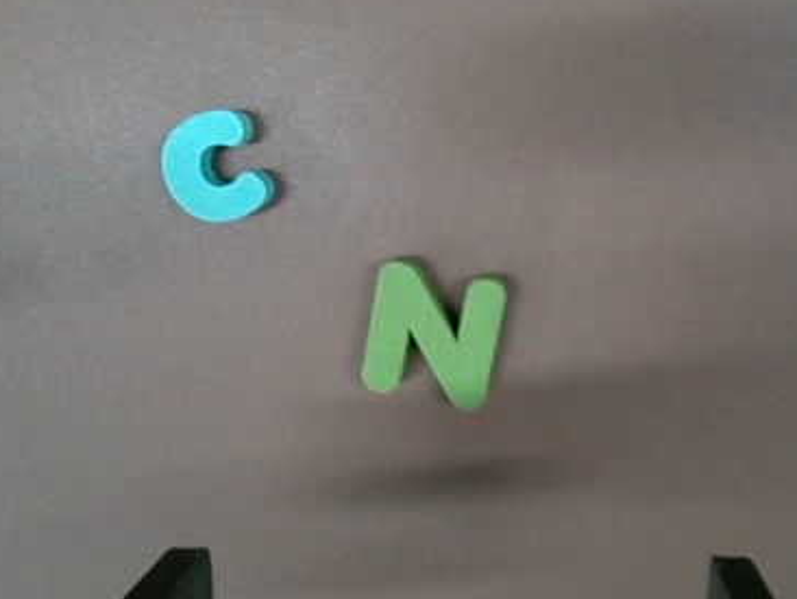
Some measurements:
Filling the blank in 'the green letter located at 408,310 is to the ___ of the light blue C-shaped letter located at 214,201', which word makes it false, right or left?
left
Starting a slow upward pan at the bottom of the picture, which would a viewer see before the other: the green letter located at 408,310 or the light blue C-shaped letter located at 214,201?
the green letter
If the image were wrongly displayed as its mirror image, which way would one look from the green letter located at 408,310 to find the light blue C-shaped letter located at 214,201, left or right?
right
